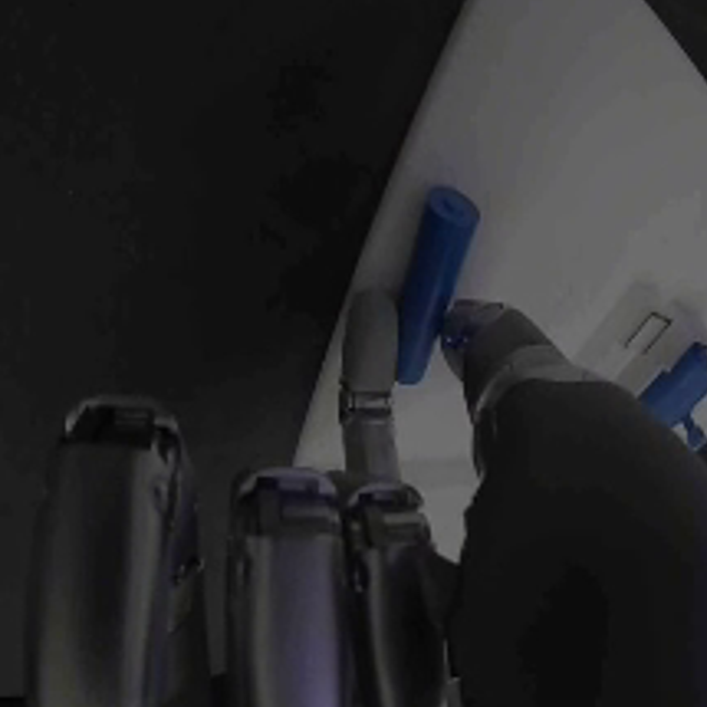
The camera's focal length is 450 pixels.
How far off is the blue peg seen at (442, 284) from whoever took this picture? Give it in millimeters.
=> 119 mm, roughly.
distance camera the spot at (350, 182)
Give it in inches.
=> The depth is 4.4 in.
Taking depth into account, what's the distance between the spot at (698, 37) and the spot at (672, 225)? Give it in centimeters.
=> Around 6.2 cm.
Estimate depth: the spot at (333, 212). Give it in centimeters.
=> Its depth is about 11.6 cm.
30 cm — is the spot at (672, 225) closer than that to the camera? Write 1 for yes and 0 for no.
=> 1
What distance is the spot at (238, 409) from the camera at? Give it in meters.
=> It's 0.154 m away.
